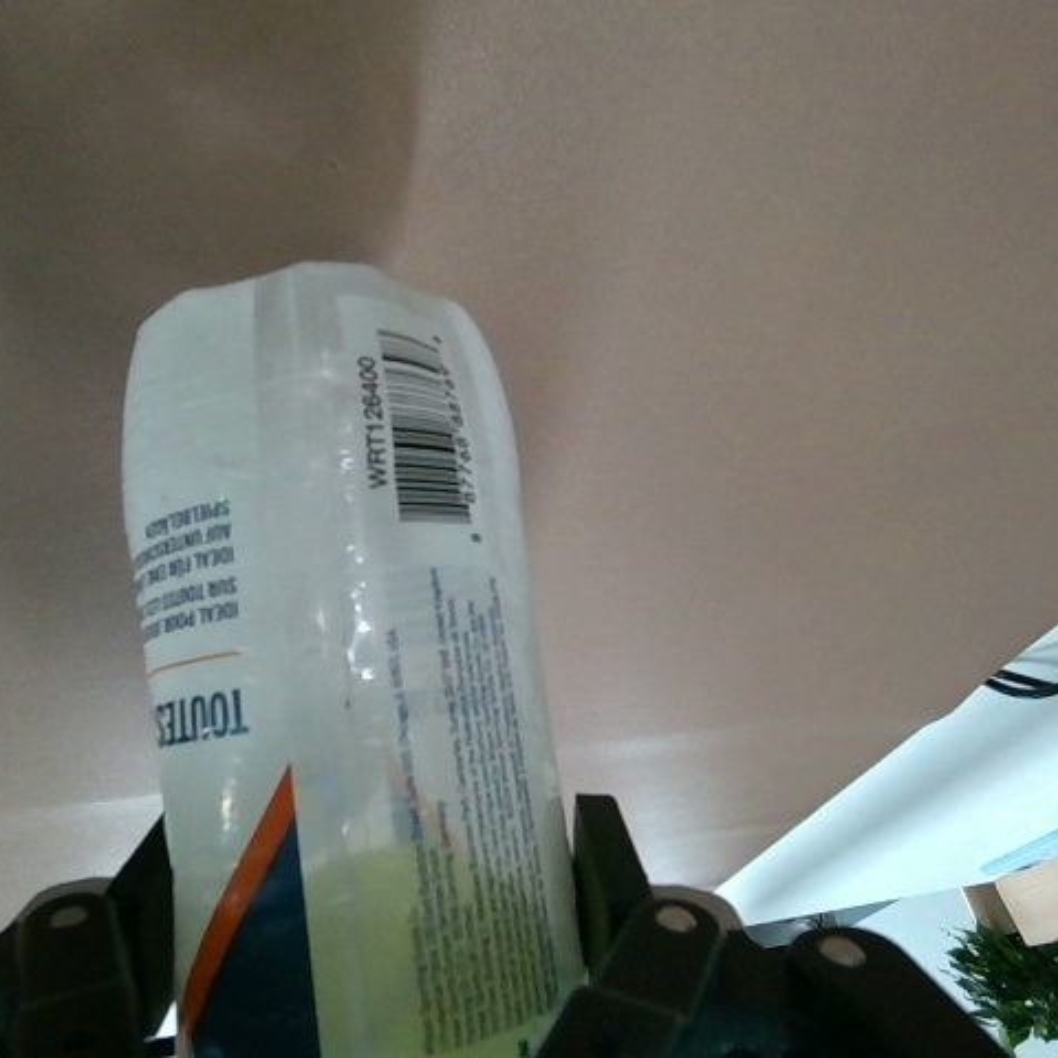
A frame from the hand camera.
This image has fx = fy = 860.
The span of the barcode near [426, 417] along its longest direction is 31 mm.
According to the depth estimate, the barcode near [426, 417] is 138 mm from the camera.
